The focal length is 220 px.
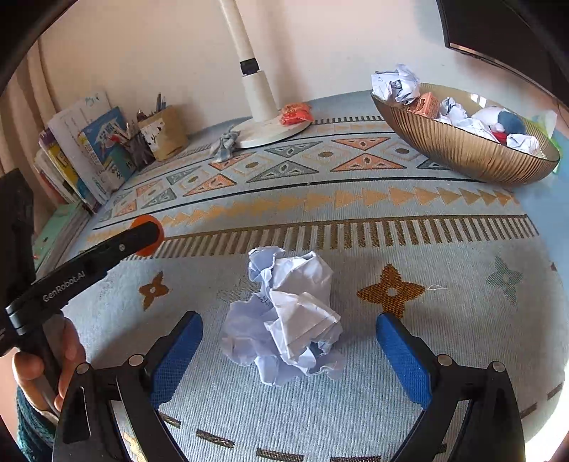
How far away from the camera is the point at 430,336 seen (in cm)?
10.4

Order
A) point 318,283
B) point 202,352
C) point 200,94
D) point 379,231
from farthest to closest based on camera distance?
point 200,94
point 379,231
point 202,352
point 318,283

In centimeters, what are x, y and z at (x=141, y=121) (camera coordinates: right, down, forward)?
(-34.5, -30.9, 36.1)

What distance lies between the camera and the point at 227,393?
0.11 meters

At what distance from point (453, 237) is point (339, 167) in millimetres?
146

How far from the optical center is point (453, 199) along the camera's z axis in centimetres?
16.3

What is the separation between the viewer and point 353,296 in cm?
13.5

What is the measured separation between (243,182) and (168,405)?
24.6 centimetres

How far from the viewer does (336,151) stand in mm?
257

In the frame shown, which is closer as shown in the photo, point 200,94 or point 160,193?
point 160,193

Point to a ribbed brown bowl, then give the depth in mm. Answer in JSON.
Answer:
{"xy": [462, 153], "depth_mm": 129}

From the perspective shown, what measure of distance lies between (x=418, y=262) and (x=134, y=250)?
21.0cm

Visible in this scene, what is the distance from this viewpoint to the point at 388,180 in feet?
0.66

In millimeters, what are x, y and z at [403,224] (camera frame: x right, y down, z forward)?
(95, -23, 161)

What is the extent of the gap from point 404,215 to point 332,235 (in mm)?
67

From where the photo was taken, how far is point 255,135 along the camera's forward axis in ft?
1.05

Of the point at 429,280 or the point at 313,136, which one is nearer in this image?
the point at 429,280

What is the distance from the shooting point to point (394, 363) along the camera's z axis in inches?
3.24

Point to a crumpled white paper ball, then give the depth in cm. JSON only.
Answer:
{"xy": [288, 313], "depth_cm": 9.4}
